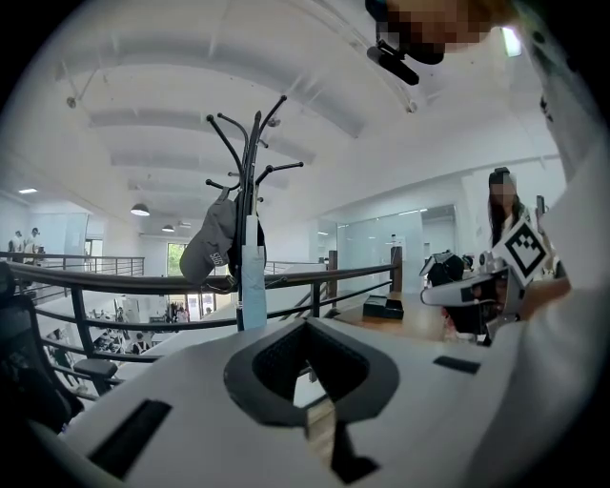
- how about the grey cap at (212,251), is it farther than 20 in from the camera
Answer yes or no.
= No.
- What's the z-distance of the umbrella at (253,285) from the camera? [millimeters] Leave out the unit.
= 349
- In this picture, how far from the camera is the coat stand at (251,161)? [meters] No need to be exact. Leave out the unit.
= 0.45
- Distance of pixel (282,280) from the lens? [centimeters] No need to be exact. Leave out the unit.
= 83
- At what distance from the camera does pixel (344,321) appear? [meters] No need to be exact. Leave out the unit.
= 0.83
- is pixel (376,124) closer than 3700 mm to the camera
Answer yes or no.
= Yes.
